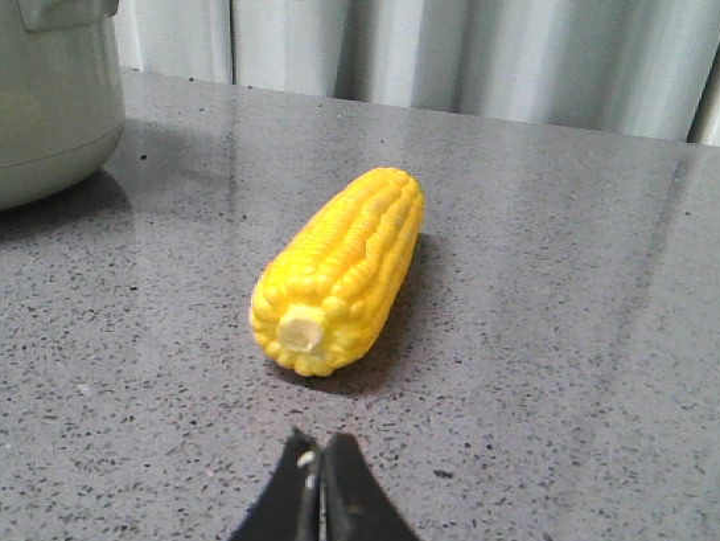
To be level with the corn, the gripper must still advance eleven centimetres.
